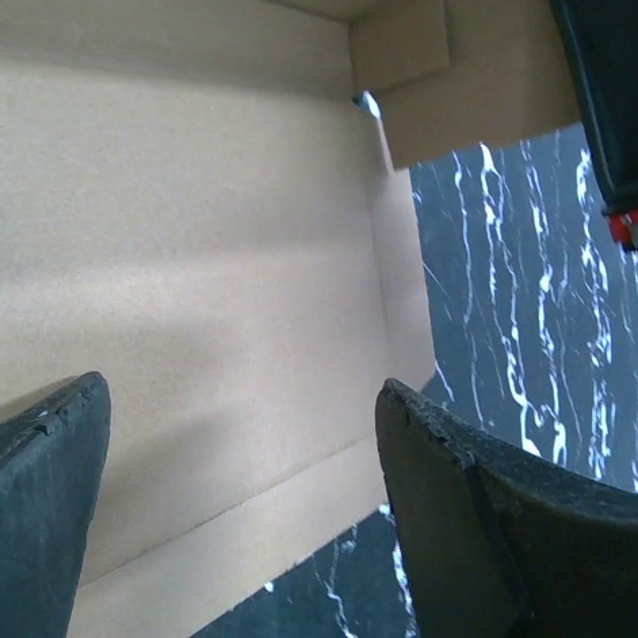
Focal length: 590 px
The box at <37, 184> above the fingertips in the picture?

yes

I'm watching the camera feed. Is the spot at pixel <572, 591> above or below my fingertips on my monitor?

below

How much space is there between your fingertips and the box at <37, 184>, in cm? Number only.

7.1

